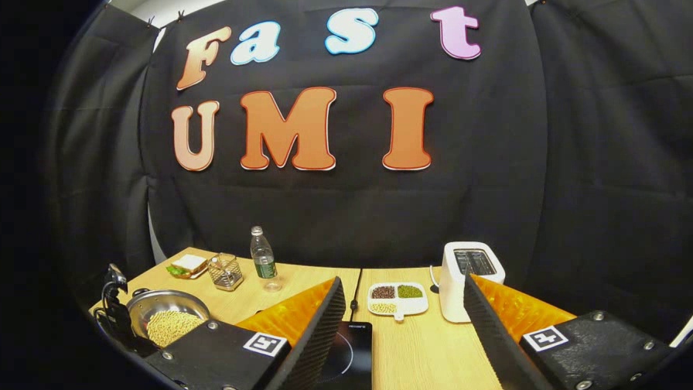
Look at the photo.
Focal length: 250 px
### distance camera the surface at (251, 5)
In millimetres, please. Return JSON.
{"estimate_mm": 718}

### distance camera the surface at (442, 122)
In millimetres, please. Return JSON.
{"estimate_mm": 722}

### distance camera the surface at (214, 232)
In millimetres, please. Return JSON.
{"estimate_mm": 938}

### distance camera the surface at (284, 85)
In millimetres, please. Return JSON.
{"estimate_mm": 775}

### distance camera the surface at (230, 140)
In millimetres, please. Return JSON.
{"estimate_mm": 842}

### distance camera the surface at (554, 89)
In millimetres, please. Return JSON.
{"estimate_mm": 592}

